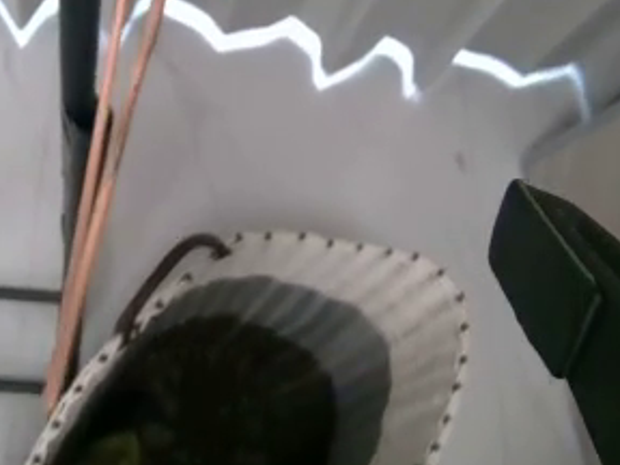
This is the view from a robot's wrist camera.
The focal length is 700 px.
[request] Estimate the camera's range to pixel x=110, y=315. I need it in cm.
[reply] It's roughly 110.1 cm from the lens.
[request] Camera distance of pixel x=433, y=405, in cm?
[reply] That's 77.8 cm.
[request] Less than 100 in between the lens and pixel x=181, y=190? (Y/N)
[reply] Y.
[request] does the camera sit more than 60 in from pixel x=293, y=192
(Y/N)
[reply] N.
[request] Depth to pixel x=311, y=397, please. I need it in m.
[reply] Maybe 1.051 m.
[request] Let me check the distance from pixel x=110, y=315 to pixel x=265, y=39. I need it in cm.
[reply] Around 61.2 cm, point to point.
